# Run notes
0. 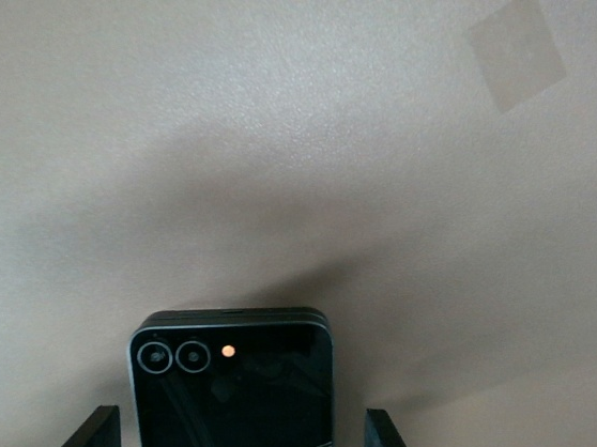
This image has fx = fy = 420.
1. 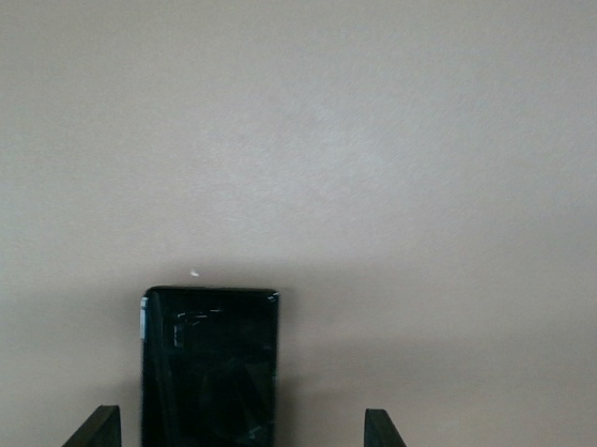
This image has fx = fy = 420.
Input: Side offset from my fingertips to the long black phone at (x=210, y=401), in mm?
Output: About 21 millimeters left, I think.
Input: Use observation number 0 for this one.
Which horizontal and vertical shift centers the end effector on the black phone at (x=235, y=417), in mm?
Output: Go 2 millimeters left and 8 millimeters up.
